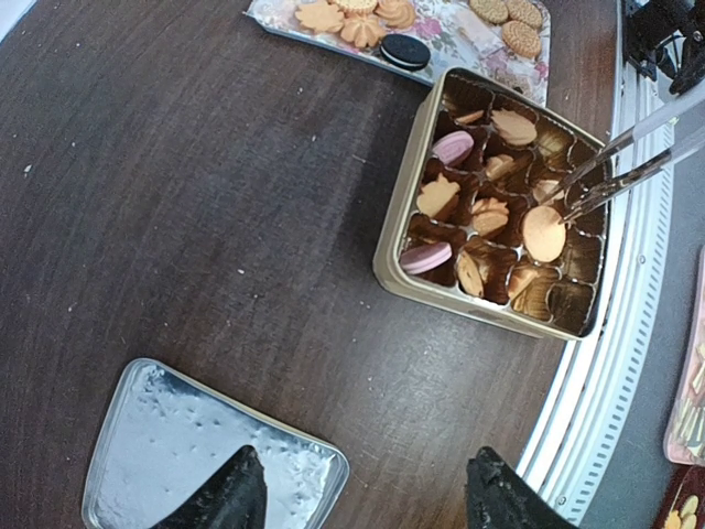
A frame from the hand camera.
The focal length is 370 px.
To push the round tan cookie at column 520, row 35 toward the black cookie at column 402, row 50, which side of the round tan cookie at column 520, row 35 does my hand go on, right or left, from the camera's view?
right
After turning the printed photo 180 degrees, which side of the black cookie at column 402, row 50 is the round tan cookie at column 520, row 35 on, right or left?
left
